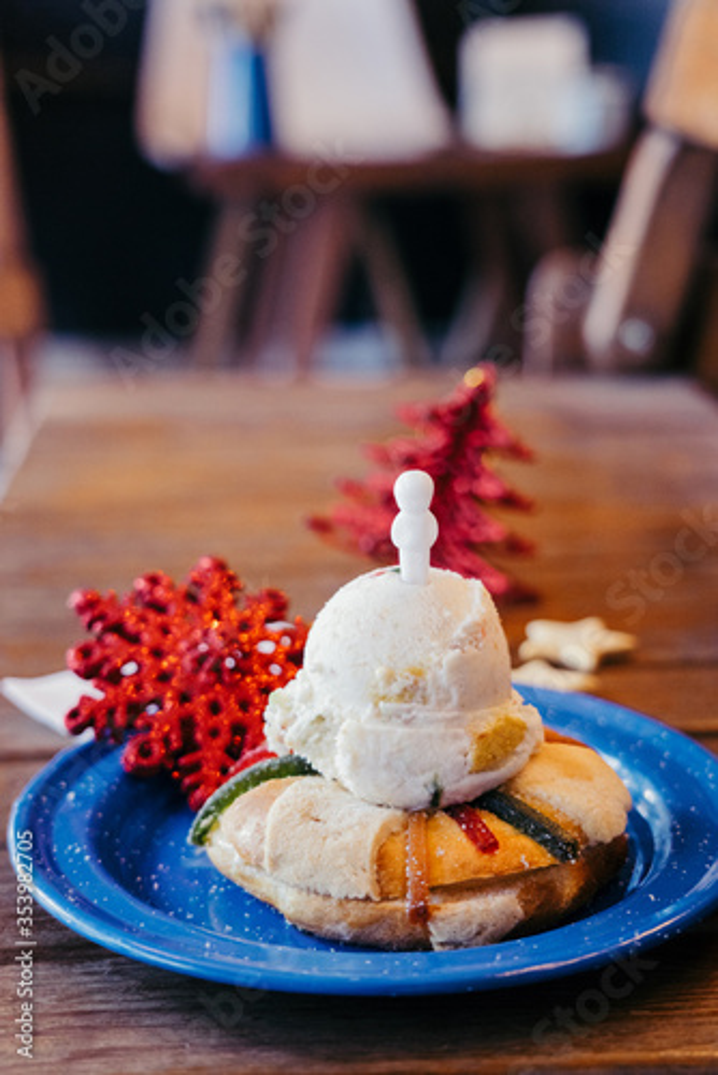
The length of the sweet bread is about 0.113 meters.
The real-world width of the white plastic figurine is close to 0.013 meters.
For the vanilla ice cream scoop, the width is 0.070 meters.
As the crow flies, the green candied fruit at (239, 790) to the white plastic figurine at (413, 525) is 0.093 meters.
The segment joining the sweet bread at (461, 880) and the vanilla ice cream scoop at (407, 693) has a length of 0.055 meters.
